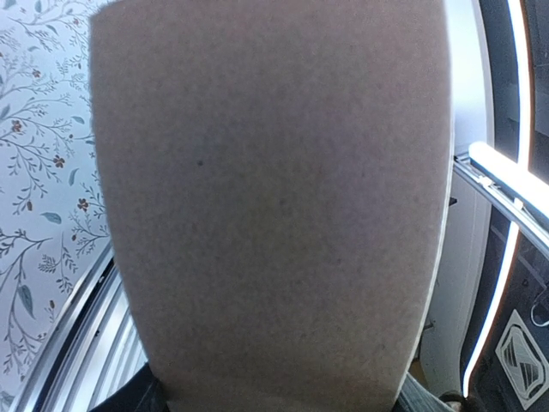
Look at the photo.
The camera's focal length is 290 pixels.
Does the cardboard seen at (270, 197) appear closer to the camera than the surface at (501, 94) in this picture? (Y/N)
Y

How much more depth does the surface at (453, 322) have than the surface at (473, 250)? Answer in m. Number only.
0.505

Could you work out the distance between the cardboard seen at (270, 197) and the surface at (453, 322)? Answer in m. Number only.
4.598

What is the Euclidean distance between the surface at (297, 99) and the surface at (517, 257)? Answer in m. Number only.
3.237

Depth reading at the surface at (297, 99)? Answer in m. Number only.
0.043

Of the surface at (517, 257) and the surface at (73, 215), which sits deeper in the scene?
surface at (517, 257)

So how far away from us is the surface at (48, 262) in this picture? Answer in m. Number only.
0.242

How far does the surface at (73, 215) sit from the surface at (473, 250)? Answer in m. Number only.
3.760

